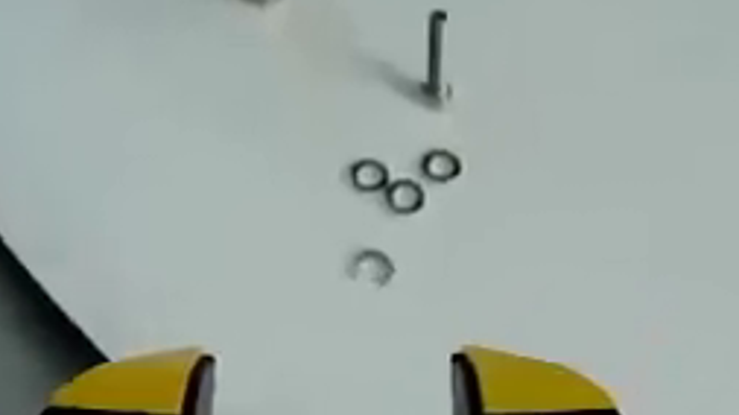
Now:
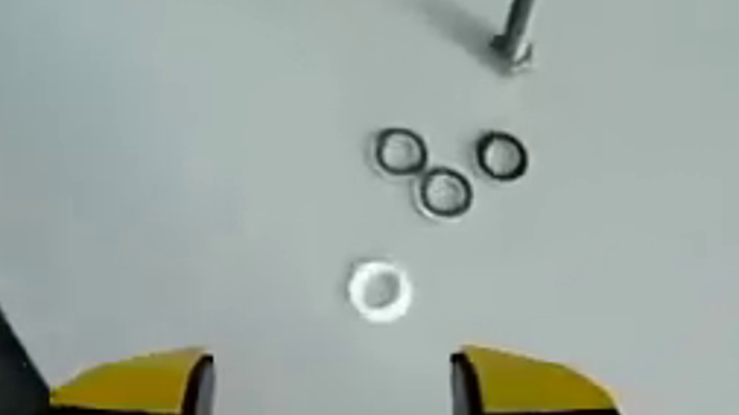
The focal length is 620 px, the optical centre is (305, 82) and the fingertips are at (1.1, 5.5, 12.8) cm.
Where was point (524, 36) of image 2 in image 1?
[442, 81]
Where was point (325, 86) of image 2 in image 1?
[308, 139]
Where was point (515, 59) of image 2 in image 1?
[441, 98]
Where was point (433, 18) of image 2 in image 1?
[381, 78]
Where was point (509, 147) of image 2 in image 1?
[446, 159]
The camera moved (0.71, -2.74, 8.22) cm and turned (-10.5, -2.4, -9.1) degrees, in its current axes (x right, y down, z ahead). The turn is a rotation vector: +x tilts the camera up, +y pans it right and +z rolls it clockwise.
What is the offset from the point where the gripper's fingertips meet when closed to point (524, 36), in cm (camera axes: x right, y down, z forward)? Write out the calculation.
Same point in image 1: (442, 81)
Lens distortion: small
Corrected for the turn = (442, 81) rotated by (10.5, 2.4, 9.1) degrees = (479, -10)
Parallax in y = -10 - 36 = -46 px
Pixels from centre = -10 - 82 = -92 px
Depth = (focal length × move down - pixels from centre × move ahead) / parallax = (620 × (-2.74) - (-92) × 8.22) / (-46) = (-1698.8 - (-756.24)) / (-46) = -942.56 / (-46) = 20.5 cm
Right of the camera ≈ 7.6 cm
Down from the camera ≈ -1.6 cm
Offset = (right, down, depth) - fingertips = (7.6, -1.6, 20.5) - (1.1, 5.5, 12.8) = (6.5, -7.1, 7.7) cm
Is that point where the fingertips would close? no
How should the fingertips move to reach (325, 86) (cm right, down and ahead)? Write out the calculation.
Same point in image 1: (308, 139)
Lens distortion: small
Corrected for the turn = (308, 139) rotated by (10.5, 2.4, 9.1) degrees = (334, 27)
Parallax in y = 27 - 86 = -59 px
Pixels from centre = 27 - 82 = -55 px
Depth = (focal length × move down - pixels from centre × move ahead) / parallax = (620 × (-2.74) - (-55) × 8.22) / (-59) = (-1698.8 - (-452.1)) / (-59) = -1246.7 / (-59) = 21.1 cm
Right of the camera = (x - centre x) × depth / focal length = (325 - 305) × 21.1 / 620 = 0.7 cm
Down from the camera = (y - centre y) × depth / focal length = (86 - 82) × 21.1 / 620 = 0.1 cm
Offset = (right, down, depth) - fingertips = (0.7, 0.1, 21.1) - (1.1, 5.5, 12.8) = (-0.4, -5.4, 8.3) cm
Is that point where the fingertips would close? no
